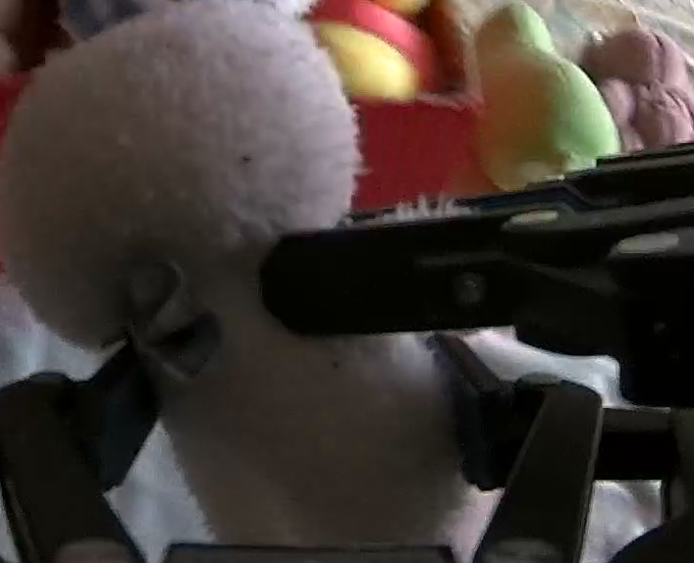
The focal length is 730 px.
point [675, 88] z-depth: 40.8 cm
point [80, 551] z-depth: 6.4 cm
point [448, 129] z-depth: 24.9 cm
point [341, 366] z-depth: 11.1 cm
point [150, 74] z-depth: 10.4 cm
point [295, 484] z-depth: 11.3 cm
